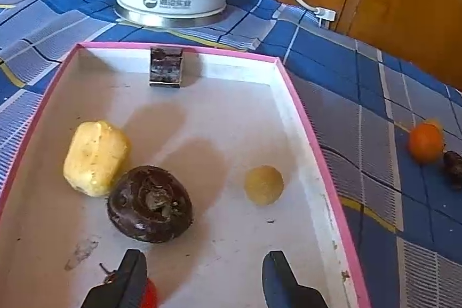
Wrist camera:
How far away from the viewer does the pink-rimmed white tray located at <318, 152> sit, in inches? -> It's roughly 8.3 inches from the lens.
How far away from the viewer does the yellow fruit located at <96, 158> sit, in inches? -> It's roughly 7.2 inches from the lens.
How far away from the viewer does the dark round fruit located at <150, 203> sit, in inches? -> It's roughly 6.6 inches from the lens.
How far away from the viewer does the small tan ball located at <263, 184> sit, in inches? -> It's roughly 7.7 inches from the lens.
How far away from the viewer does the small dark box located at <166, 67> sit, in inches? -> It's roughly 10.0 inches from the lens.
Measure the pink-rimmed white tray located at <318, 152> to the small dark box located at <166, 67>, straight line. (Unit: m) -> Around 0.135 meters.
